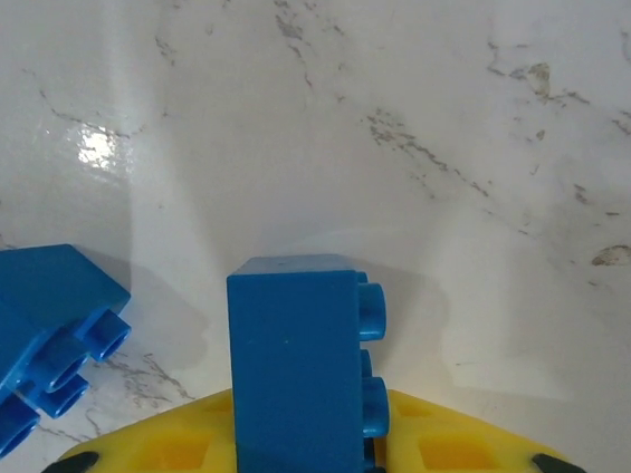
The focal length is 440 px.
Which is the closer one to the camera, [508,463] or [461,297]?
[508,463]

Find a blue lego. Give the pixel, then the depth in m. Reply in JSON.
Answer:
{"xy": [294, 384], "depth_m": 0.065}

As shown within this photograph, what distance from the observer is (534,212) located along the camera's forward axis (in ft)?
0.31

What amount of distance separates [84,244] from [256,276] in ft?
0.19

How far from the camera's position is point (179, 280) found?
99 millimetres

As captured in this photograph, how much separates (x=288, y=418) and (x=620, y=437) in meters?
0.08

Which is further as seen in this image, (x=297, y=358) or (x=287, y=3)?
(x=287, y=3)

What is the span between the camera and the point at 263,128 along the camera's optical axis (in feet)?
0.32

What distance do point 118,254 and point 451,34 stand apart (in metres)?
0.09

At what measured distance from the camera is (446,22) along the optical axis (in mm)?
94

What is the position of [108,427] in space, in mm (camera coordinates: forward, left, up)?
(101, 48, -45)

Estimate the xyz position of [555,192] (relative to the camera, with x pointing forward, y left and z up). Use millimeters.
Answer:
(94, -52, 9)

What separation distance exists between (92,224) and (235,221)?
3.3 cm

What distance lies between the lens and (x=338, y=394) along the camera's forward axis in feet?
0.21

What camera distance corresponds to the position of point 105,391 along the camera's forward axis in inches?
3.97

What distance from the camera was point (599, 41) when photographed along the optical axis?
93 mm

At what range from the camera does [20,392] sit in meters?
0.08

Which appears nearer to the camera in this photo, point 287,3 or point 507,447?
point 507,447
